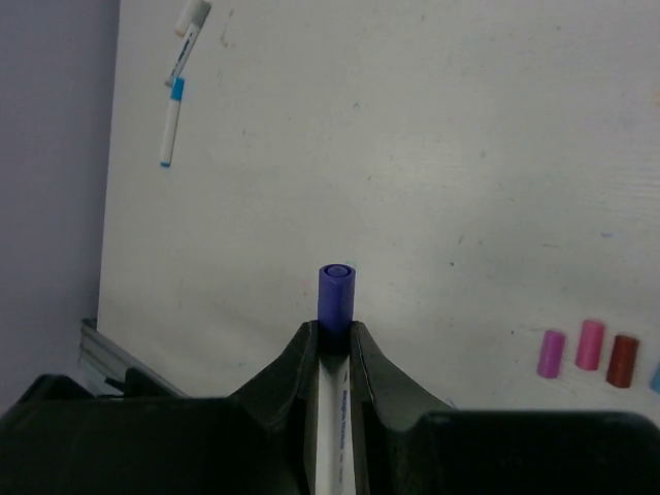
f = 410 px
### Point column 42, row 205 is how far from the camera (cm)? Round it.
About 67 cm

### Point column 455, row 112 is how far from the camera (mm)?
About 313 mm

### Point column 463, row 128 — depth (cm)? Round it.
About 31 cm

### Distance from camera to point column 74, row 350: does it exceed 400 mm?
Yep

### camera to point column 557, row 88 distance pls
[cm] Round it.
About 27 cm

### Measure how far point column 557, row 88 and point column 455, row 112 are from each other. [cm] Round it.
About 7 cm

